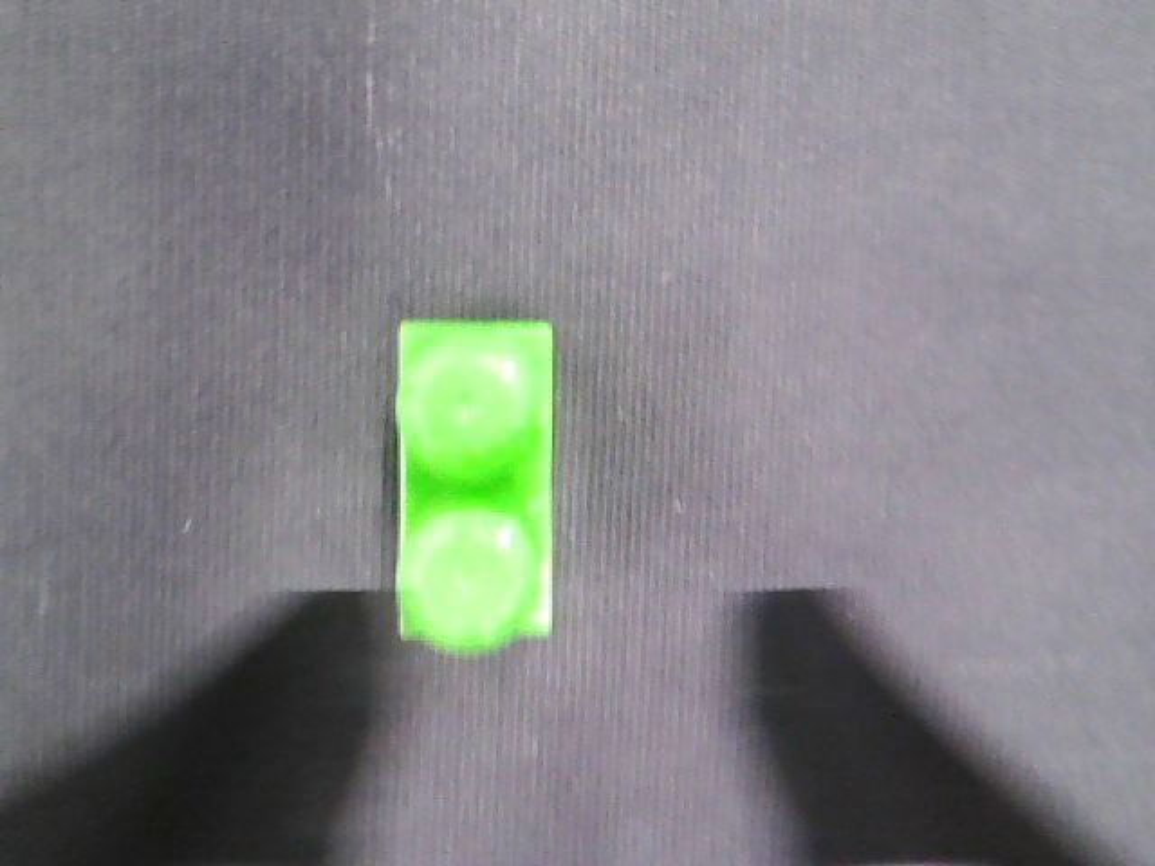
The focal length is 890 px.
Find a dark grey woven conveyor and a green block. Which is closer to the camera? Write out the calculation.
Dark grey woven conveyor: pixel (903, 269), depth ≈ 20.8 cm
Green block: pixel (475, 486), depth ≈ 18.1 cm
Compare the depths: 18.1 < 20.8
Closer to the camera: green block
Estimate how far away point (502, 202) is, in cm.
21.0
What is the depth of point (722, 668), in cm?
21.8
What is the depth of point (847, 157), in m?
0.206
